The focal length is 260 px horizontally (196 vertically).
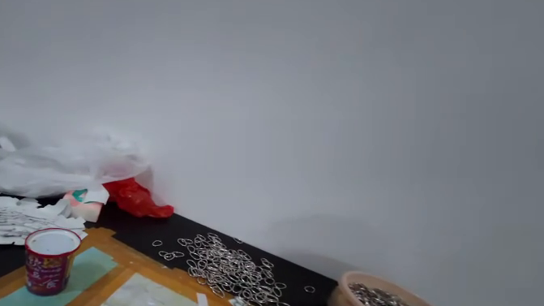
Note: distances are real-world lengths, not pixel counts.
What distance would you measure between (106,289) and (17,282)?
0.14 m

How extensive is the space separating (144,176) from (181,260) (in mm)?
353

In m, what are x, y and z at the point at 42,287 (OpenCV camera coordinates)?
(-0.297, 0.241, 0.229)

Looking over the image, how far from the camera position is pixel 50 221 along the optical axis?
14.83 inches

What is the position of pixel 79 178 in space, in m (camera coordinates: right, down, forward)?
(-0.448, 0.058, 0.520)

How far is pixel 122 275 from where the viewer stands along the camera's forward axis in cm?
35.7

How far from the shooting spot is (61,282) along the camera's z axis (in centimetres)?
25.4

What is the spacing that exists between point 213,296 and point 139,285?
145mm

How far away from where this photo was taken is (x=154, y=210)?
58.9cm

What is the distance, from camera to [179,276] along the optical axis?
427mm

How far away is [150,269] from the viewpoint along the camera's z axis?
0.41 meters

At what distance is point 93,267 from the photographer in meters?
0.34

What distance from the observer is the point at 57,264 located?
230mm

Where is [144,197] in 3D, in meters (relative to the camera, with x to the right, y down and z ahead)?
(-0.299, 0.136, 0.588)

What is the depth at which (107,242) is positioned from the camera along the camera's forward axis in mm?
423

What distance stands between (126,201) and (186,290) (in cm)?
31.1
